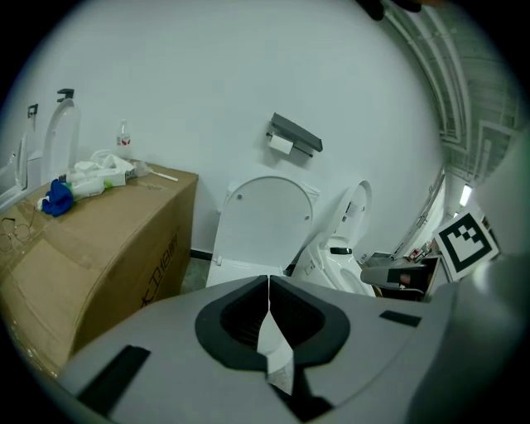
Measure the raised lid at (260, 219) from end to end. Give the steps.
Physical span ≈ 35.8 cm
Edges: (221, 214), (311, 227)
Span in the image = √((311 - 221)² + (227 - 214)²) = 91 px
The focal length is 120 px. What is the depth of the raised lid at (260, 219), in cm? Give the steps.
Distance from the camera = focal length × physical span / span in the image = 120 × 35.8 / 91 = 47.2 cm
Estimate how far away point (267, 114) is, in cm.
52.2
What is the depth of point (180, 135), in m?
0.50
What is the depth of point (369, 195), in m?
0.80
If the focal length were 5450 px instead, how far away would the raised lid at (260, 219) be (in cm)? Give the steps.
Distance from the camera = focal length × physical span / span in the image = 5450 × 35.8 / 91 = 2144.1 cm
